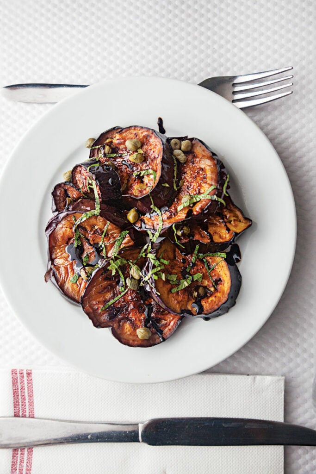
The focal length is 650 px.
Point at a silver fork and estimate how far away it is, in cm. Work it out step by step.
Pixel: (249, 84)
Edges: (199, 84), (292, 84)
Apparent span = 292 − 199 = 93 px
Physical span ≈ 6.5 cm
Distance from the camera = focal length × physical span ÷ apparent span = 650 × 6.5 ÷ 93 = 45.4 cm
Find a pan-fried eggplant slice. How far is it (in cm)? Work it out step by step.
Pixel: (83, 244)
Edges: (55, 283), (109, 206)
Apparent span = √((109 − 55)² + (283 − 206)²) = 94 px
Physical span ≈ 6.3 cm
Distance from the camera = focal length × physical span ÷ apparent span = 650 × 6.3 ÷ 94 = 43.6 cm
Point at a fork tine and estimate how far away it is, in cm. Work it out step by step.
Pixel: (258, 75)
Edges: (233, 81), (292, 67)
Apparent span = √((292 − 233)² + (81 − 67)²) = 61 px
Physical span ≈ 4.2 cm
Distance from the camera = focal length × physical span ÷ apparent span = 650 × 4.2 ÷ 61 = 44.8 cm
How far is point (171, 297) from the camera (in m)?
0.43
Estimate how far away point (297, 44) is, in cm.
46.8
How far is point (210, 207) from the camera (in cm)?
41.0
